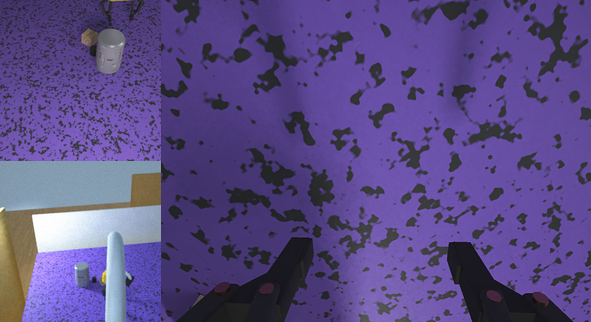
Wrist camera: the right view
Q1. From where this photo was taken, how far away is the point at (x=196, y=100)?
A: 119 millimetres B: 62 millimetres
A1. A: 119 millimetres

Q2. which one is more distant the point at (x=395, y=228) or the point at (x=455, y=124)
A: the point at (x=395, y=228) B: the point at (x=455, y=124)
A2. A: the point at (x=395, y=228)

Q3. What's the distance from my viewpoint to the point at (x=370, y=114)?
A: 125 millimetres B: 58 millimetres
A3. A: 125 millimetres

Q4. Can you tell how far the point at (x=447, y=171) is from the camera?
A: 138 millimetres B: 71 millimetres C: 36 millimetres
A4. A: 138 millimetres

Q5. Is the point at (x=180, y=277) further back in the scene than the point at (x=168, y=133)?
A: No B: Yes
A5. B: Yes

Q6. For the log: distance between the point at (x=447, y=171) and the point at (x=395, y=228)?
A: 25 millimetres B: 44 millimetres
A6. B: 44 millimetres

